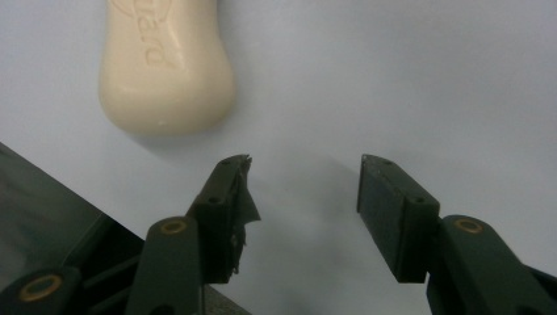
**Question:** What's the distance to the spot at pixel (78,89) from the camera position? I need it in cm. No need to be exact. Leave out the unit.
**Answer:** 14

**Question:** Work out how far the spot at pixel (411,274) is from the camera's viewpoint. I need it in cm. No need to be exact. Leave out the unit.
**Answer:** 7

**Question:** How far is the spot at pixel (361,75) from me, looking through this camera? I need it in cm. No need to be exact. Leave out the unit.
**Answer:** 13

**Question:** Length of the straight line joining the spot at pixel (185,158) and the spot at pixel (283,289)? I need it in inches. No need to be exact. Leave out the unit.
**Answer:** 3

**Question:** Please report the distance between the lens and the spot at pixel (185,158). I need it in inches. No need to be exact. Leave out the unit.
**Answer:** 5

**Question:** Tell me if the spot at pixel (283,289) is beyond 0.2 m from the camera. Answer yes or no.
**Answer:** no

